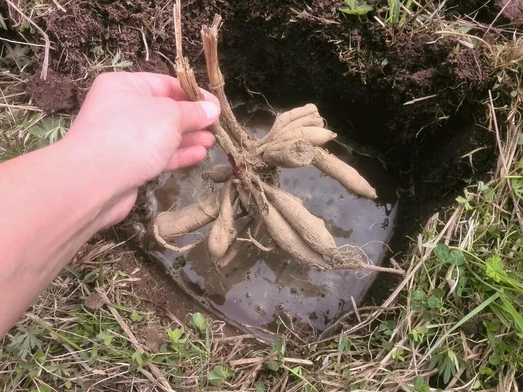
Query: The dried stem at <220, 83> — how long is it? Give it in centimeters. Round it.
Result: 11
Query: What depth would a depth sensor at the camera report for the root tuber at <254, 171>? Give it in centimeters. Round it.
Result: 43
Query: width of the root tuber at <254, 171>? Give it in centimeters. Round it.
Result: 20
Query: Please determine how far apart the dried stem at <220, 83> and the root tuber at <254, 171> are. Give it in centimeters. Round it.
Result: 10
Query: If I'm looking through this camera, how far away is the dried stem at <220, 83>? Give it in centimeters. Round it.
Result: 37
